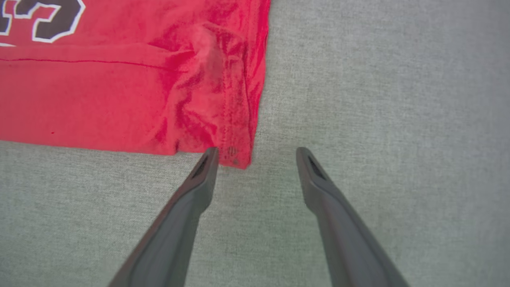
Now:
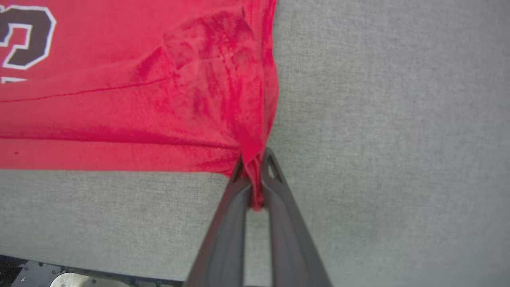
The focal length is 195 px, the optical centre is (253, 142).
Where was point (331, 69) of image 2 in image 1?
[347, 140]
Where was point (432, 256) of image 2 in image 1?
out of view
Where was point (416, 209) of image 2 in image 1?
[436, 278]
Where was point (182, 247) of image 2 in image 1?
out of view
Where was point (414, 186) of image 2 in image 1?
[434, 255]
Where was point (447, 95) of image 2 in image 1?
[462, 162]
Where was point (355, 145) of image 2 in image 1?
[373, 215]
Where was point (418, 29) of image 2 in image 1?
[431, 97]
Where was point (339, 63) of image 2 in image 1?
[354, 133]
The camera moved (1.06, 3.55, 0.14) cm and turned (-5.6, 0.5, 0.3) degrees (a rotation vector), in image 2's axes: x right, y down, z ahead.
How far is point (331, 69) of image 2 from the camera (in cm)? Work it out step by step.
In image 1: (347, 140)
Lens distortion: small
Without the rotation = (347, 140) rotated by (5.6, -0.5, -0.3) degrees = (345, 120)
Shift in y = 120 − 69 = 51 px
Pixels from centre = 120 − 142 = -22 px
Depth = (focal length × move down − pixels from centre × move ahead) ÷ shift = (195 × 3.55 − (-22) × 0.14) ÷ 51 = (692.25 − (-3.08)) ÷ 51 = 695.33 ÷ 51 = 13.6 cm
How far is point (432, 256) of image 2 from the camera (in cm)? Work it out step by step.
In image 1: out of view, so can't triangulate
Depth by eye ≈ 14.8 cm
